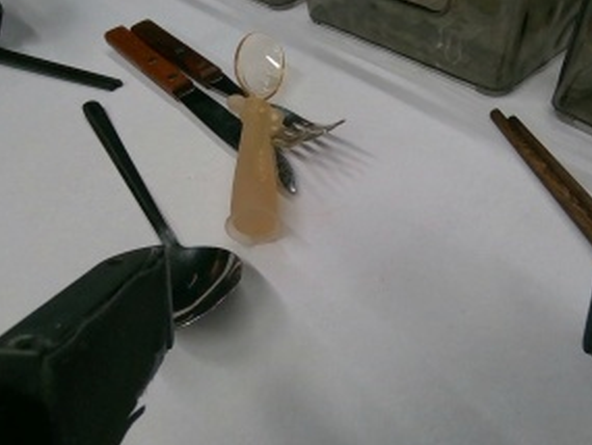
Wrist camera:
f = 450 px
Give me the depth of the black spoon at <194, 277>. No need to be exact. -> about 16 centimeters
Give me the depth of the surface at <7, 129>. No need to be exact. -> about 27 centimeters
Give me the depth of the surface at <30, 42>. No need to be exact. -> about 34 centimeters
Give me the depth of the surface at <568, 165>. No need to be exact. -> about 18 centimeters
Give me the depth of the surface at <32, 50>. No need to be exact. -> about 33 centimeters
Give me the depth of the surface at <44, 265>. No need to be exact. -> about 19 centimeters
